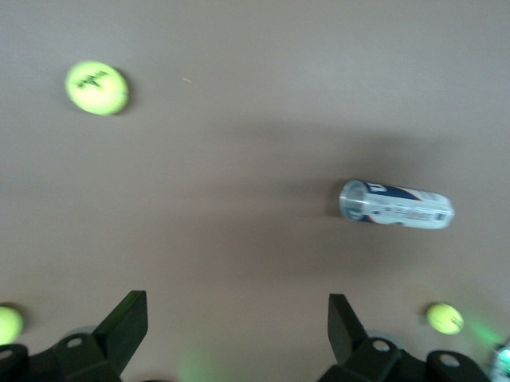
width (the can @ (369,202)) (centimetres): 6.8
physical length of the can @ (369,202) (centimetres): 22.3
